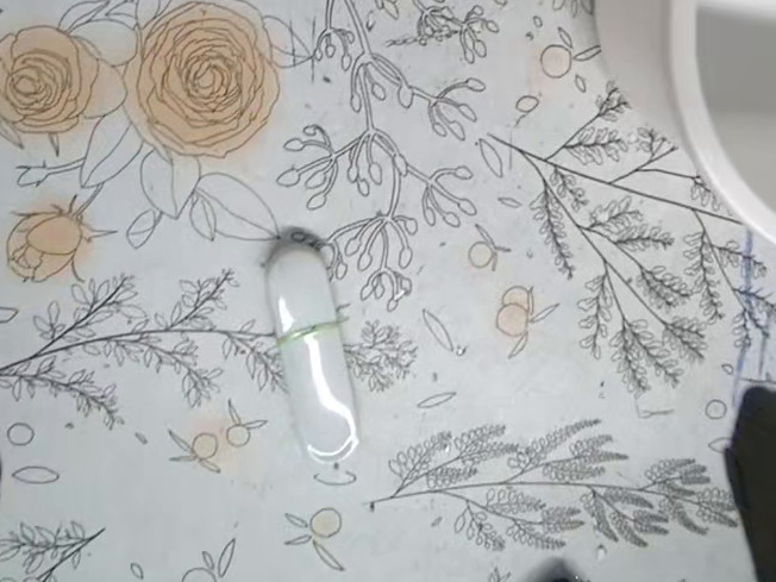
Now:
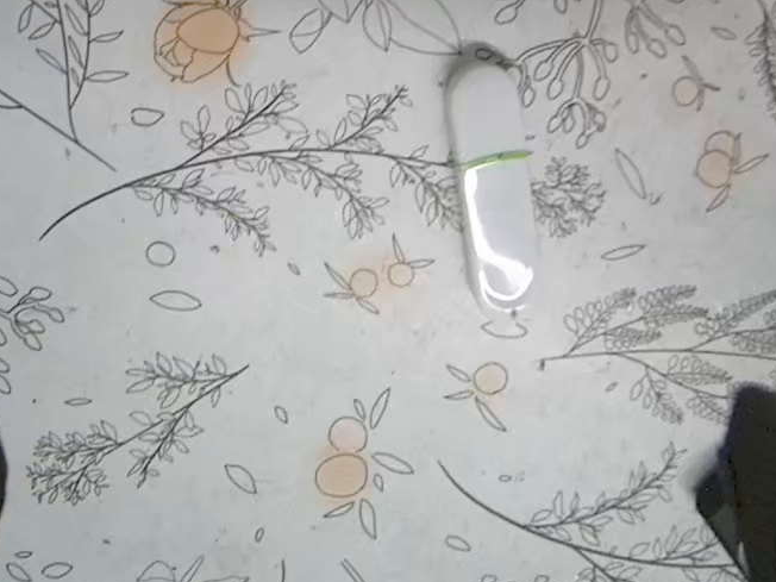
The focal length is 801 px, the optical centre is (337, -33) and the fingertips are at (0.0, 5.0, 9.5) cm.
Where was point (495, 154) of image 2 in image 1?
[312, 325]
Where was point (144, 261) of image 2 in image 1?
[6, 441]
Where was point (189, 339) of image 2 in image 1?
[50, 509]
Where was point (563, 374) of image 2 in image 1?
[392, 513]
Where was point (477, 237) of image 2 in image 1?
[303, 398]
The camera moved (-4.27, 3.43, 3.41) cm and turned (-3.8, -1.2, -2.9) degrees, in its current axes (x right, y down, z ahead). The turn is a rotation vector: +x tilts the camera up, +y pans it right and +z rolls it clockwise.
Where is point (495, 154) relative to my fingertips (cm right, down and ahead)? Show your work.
Match in image 1: (312, 325)
Lens distortion: small
With the camera's turn undone = (312, 325) rotated by (3.8, 1.2, 2.9) degrees = (313, 262)
Parallax in x = 313 - 495 = -182 px
Pixels from centre = 313 - 337 = -24 px
Depth = (focal length * move right - pixels from centre * move ahead) / parallax = (801 * (-4.27) - (-24) * 3.41) / (-182) = (-3420.27 - (-81.84)) / (-182) = -3338.43 / (-182) = 18.3 cm
Right of the camera ~ 3.6 cm
Down from the camera ~ 4.0 cm
From the fingertips = (right, down, depth) - fingertips = (3.6, 4.0, 18.3) - (0.0, 5.0, 9.5) = (3.6, -1.0, 8.8) cm
Between the fingers? no
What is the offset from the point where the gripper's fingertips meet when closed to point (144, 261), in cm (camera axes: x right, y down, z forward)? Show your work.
Match in image 1: (6, 441)
Lens distortion: small
With the camera's turn undone = (6, 441) rotated by (3.8, 1.2, 2.9) degrees = (15, 352)
Parallax in x = 15 - 144 = -129 px
Pixels from centre = 15 - 337 = -322 px
Depth = (focal length * move right - pixels from centre * move ahead) / parallax = (801 * (-4.27) - (-322) * 3.41) / (-129) = (-3420.27 - (-1098.02)) / (-129) = -2322.25 / (-129) = 18.0 cm
Right of the camera ~ -4.3 cm
Down from the camera ~ 6.2 cm
From the fingertips = (right, down, depth) - fingertips = (-4.3, 6.2, 18.0) - (0.0, 5.0, 9.5) = (-4.3, 1.2, 8.5) cm
Between the fingers? no
